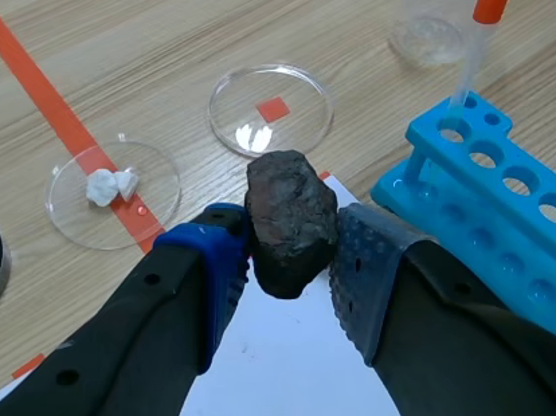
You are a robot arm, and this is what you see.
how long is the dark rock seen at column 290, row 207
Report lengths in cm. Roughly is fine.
4
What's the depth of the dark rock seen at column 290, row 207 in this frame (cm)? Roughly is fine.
14
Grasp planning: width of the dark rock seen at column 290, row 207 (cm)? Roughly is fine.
2
